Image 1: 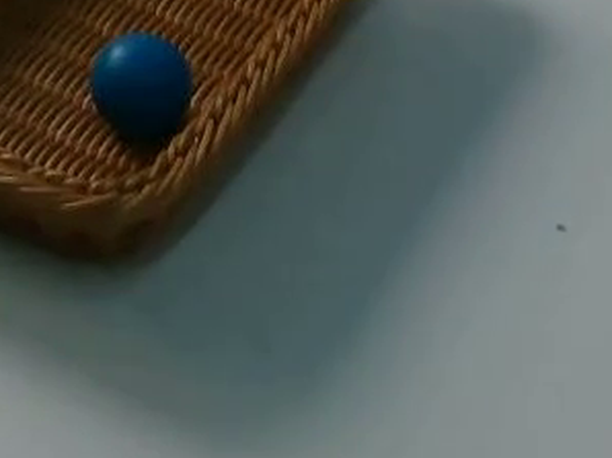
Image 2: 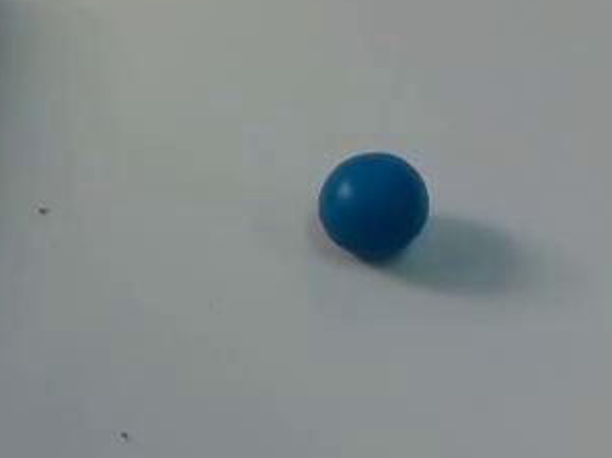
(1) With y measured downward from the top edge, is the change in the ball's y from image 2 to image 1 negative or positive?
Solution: negative
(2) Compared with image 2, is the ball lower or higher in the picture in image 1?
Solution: higher
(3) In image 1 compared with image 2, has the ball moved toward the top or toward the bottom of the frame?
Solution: toward the top
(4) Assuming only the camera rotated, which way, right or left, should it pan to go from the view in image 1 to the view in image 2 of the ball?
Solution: left
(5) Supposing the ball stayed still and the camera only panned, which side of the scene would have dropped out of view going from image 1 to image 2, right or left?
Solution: right
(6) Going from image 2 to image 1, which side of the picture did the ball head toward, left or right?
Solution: left
